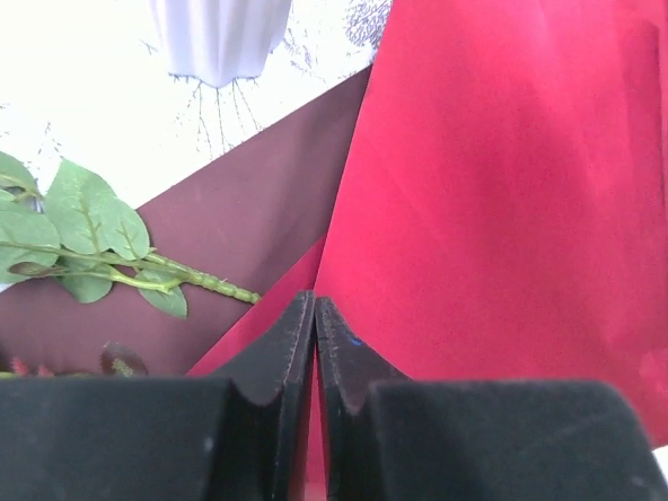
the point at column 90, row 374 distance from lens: 21.0 centimeters
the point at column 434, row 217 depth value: 24.6 centimeters
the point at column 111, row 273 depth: 20.5 centimeters
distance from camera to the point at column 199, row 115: 23.8 centimeters
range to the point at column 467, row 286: 25.1 centimeters
